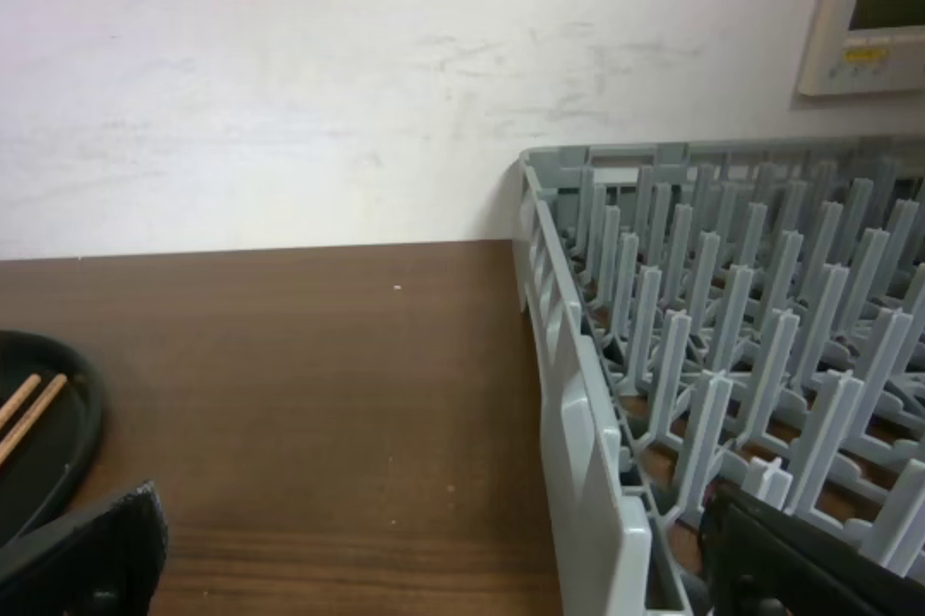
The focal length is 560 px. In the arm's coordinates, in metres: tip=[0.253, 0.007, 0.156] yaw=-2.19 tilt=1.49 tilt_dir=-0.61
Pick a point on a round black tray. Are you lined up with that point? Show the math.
Round black tray: pixel (28, 490)
Where the gripper would land if lowered straight down: below the image
Offset right in the image ≈ -0.248 m
Offset up in the image ≈ 0.164 m
Image right, in the arm's axes = (cos(yaw), sin(yaw)) = (cos(-2.19), sin(-2.19)) = (-0.580, -0.814)
Image up, in the arm's axes = (-sin(yaw), cos(yaw)) = (0.814, -0.580)
Move = offset right × image right + offset up × image up = -0.248 × (-0.580, -0.814) + 0.164 × (0.814, -0.580) = (0.277, 0.107) m
New position = tip + move = (0.253, 0.007) + (0.277, 0.107) = (0.530, 0.114) m
Length of the move = √(0.277² + 0.107²) = 0.297 m
Lined up (within 0.02 m)? 0.297 ≥ 0.02, so no
